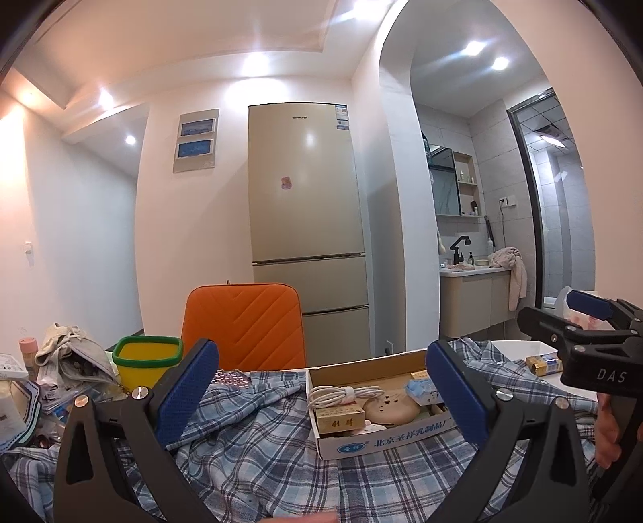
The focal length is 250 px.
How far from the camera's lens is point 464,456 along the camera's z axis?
0.18m

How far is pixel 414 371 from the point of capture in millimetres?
413

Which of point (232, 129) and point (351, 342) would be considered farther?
point (232, 129)

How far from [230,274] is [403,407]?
1438 mm

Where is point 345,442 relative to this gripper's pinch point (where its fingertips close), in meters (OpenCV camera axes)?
(0.028, 0.154, 0.089)

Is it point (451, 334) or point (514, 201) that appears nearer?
point (451, 334)

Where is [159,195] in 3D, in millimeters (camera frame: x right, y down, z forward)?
(-1130, -514, 1419)

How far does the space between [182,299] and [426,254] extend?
5.135 feet

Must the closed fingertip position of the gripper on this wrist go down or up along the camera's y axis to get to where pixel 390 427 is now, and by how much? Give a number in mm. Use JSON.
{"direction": "down", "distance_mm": 164}

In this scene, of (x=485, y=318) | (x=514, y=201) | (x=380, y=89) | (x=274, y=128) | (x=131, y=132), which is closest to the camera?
(x=274, y=128)

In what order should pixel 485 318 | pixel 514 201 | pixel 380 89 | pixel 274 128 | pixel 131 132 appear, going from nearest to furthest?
pixel 274 128
pixel 380 89
pixel 485 318
pixel 514 201
pixel 131 132

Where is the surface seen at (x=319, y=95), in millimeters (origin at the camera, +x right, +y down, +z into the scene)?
(-4, -1357, 1600)

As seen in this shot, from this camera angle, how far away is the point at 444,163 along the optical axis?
176.8cm

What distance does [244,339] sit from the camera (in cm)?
58.7

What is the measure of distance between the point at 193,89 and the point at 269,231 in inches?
60.90

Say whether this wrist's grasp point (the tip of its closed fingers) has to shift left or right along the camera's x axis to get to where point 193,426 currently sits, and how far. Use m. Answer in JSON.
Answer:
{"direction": "left", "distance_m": 0.158}

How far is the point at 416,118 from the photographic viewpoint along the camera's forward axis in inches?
50.14

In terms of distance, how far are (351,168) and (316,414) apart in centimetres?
111.5

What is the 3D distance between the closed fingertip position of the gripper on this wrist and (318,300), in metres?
0.99

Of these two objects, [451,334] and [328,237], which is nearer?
[328,237]

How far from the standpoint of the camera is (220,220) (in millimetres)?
1507

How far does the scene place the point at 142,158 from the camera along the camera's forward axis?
137.1 centimetres

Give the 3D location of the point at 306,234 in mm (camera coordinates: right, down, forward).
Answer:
(-60, -151, 1101)

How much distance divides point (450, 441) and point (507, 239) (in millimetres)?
2093

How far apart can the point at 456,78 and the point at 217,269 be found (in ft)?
7.68

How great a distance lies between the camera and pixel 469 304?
1362 mm

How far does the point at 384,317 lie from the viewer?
156.1 cm
